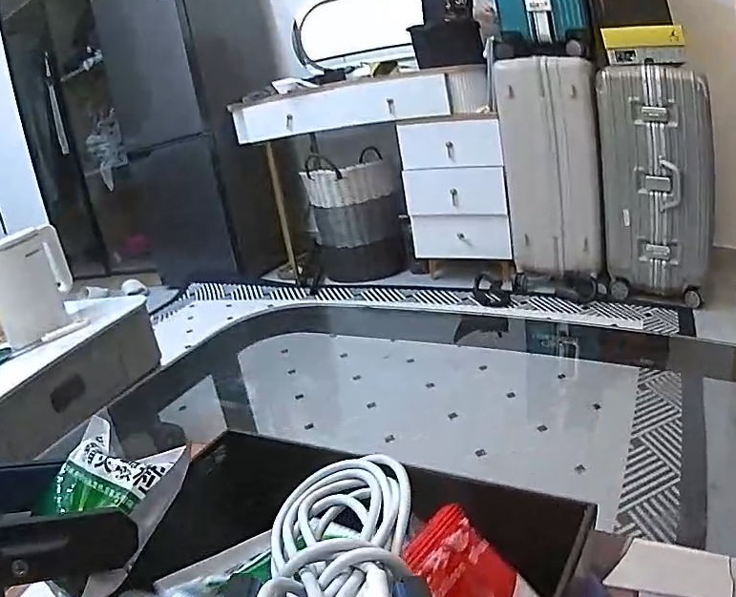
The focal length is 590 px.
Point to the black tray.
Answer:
[570,553]

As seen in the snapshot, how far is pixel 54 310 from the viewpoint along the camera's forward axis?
1.085 metres

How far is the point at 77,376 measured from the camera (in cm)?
98.5

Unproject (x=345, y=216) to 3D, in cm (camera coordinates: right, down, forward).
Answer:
(-7.9, -29.7, 211.1)

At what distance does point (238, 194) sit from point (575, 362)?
2001 millimetres

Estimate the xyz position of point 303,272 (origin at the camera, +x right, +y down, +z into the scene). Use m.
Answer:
(-0.258, -0.109, 2.364)

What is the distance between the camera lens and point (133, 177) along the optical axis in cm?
245.8

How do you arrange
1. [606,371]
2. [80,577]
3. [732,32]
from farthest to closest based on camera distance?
[732,32]
[606,371]
[80,577]

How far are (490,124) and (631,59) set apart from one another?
50.8 cm

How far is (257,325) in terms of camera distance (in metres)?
0.650

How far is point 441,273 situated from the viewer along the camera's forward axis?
2124 mm

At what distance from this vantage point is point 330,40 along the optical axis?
2.257 m

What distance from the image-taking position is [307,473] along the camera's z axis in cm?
25.6

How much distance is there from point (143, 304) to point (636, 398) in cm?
99.2

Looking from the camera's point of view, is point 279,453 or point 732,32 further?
point 732,32

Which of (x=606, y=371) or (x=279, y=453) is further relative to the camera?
(x=606, y=371)

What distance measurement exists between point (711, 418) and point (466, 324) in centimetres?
26.2

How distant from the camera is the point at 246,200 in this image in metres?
2.337
